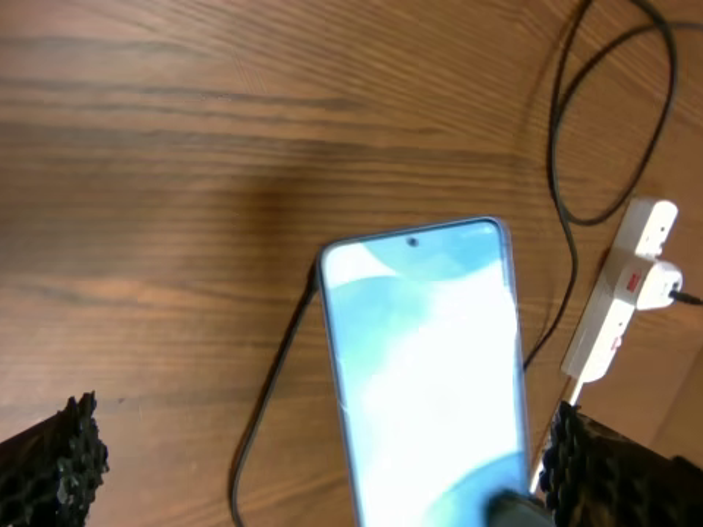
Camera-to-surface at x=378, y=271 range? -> As far as I can tell, the surface at x=378, y=271 is 183 mm from the camera.
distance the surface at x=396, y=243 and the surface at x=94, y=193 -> As the crow flies, the surface at x=396, y=243 to the surface at x=94, y=193 is 146 mm.
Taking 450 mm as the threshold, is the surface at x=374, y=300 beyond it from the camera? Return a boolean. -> false
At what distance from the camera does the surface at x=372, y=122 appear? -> Looking through the camera, the surface at x=372, y=122 is about 291 mm away.
